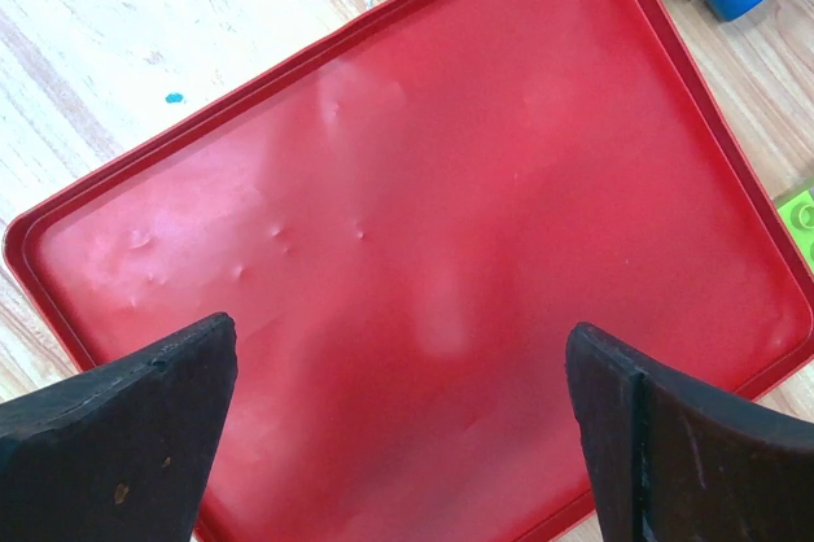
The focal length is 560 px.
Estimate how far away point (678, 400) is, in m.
0.088
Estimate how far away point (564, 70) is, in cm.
21.3
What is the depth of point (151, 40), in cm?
19.9
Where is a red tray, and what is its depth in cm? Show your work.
Location: (471, 184)
Endpoints: (291, 58), (565, 529)
Apparent size = √((565 - 291)² + (529 - 58)²) = 545 px
True size ≈ 20.4 cm
Depth = focal length × true size / apparent size = 560 × 20.4 / 545 = 21.0 cm
